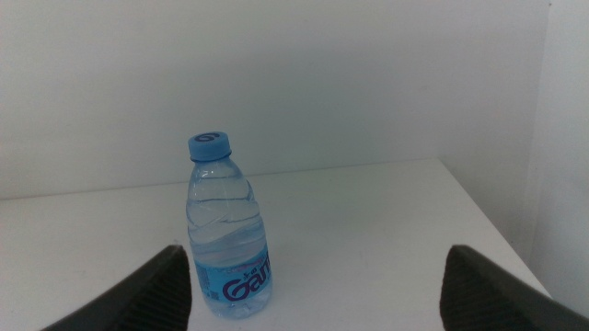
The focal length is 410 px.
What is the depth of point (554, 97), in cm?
56.8
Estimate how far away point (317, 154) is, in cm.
65.6
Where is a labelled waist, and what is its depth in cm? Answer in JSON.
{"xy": [230, 276], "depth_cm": 34.6}
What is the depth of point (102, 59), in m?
0.592
